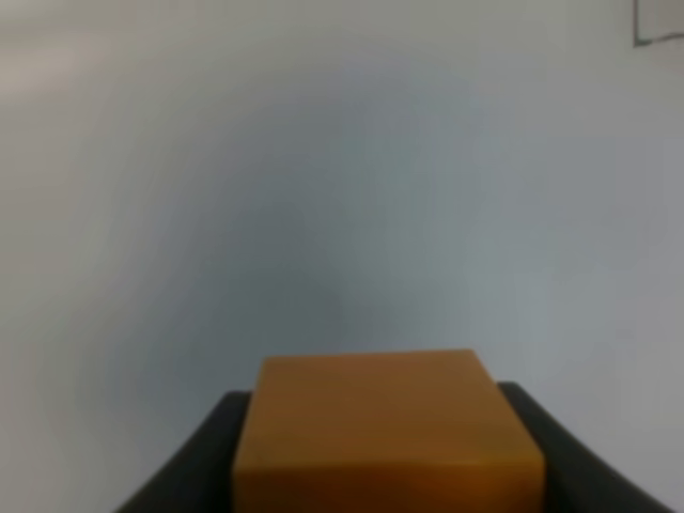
1. I want the one farther from the camera, pixel (649,438) or pixel (113,415).
pixel (649,438)
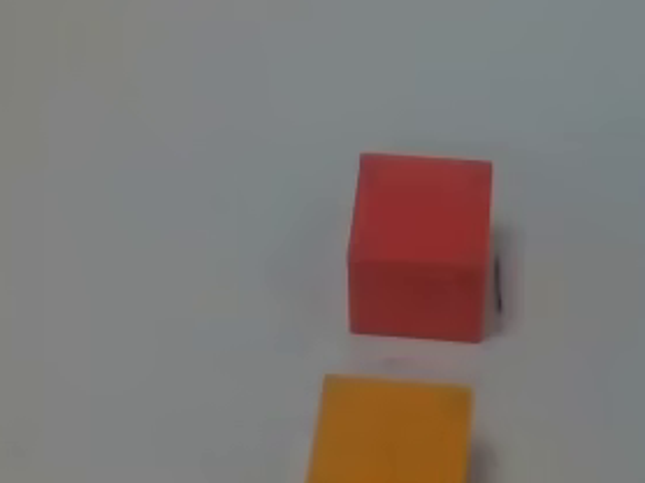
2. I want the one farther from the camera, the orange block at (383,474) or pixel (351,149).
pixel (351,149)
